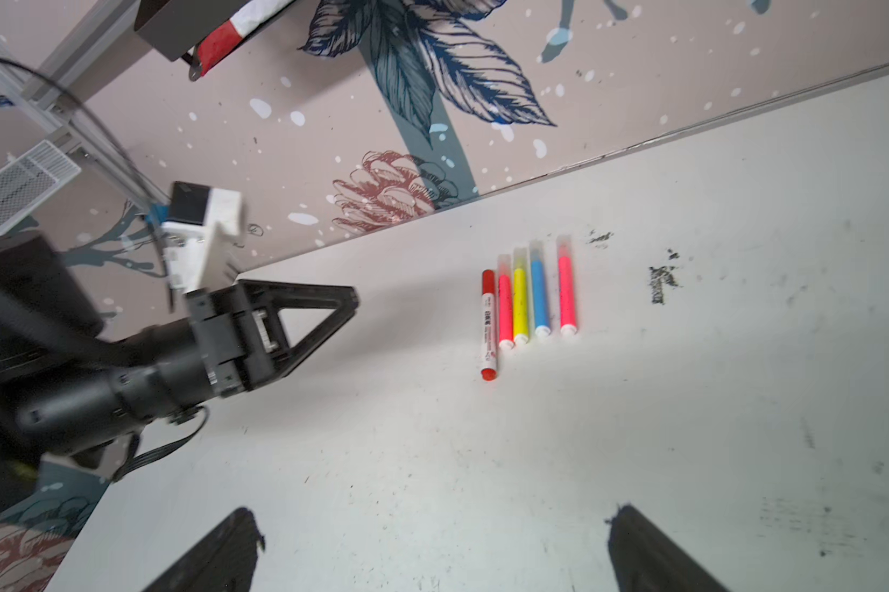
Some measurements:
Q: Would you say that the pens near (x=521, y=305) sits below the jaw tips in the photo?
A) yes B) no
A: B
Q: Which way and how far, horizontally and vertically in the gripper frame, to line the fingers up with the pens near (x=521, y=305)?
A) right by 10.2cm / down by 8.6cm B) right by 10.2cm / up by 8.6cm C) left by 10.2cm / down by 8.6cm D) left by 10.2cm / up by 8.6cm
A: A
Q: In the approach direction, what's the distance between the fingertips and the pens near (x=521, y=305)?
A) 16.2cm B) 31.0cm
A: B
